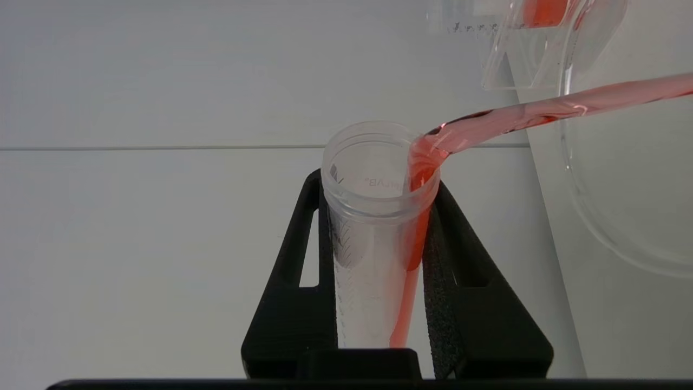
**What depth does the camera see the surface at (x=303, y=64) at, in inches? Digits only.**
18.6

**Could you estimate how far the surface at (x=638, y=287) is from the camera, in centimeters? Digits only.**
23.6

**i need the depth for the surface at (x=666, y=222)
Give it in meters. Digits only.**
0.214

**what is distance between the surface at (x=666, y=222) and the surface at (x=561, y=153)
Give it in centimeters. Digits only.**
11.9

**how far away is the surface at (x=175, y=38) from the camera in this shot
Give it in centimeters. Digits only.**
51.3

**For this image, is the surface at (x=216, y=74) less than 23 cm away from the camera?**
nope

